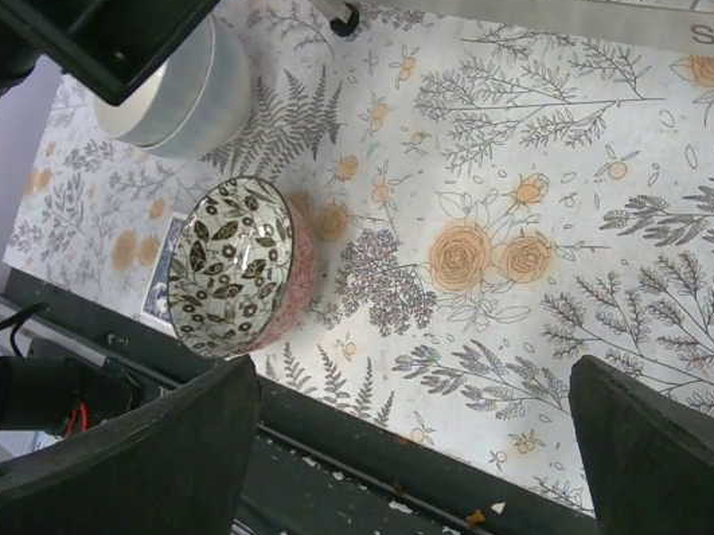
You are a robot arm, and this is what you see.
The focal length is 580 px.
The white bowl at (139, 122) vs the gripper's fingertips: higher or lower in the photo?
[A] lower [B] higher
B

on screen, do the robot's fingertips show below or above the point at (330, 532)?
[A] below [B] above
B

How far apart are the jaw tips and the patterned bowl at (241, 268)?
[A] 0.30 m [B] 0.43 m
A

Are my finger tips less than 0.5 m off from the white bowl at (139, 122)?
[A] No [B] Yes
B

